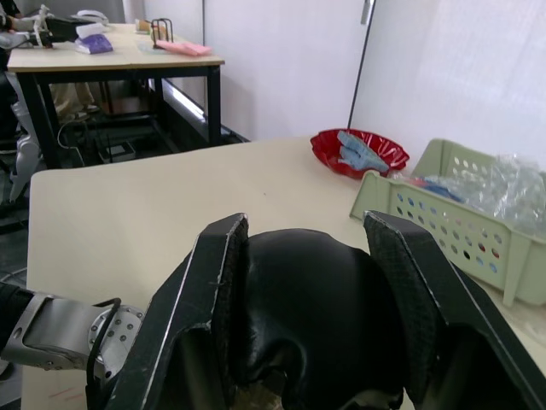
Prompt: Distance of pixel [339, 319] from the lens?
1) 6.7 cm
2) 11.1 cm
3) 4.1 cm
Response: 1

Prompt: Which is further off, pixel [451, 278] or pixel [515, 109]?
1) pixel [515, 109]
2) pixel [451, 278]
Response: 1

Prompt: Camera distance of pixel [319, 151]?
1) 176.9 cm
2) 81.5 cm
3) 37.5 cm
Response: 2

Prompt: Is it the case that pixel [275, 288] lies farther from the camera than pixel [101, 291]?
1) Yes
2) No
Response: 2

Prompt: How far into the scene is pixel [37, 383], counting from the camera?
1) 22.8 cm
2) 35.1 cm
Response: 2

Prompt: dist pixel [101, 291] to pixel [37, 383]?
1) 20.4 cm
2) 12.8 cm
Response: 2

